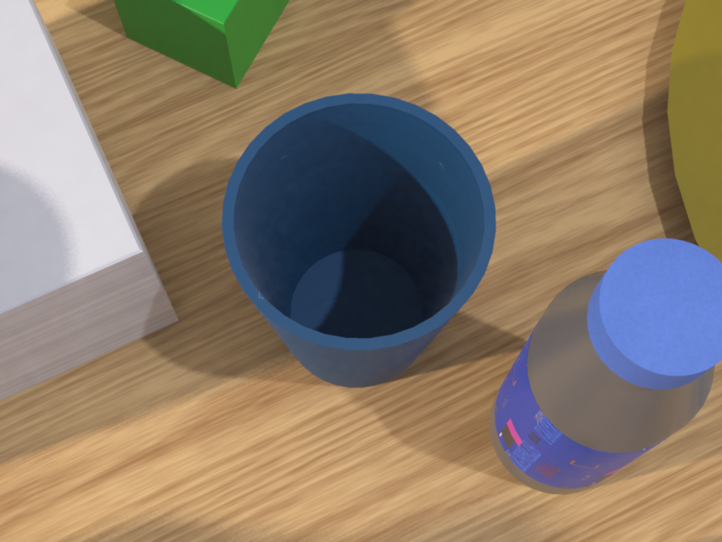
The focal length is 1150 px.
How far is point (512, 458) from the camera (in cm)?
35.0
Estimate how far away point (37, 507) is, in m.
0.361
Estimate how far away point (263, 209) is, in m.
0.322
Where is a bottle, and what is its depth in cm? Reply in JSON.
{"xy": [611, 368], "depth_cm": 24.9}
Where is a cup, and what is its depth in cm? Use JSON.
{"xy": [358, 232], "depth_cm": 37.3}
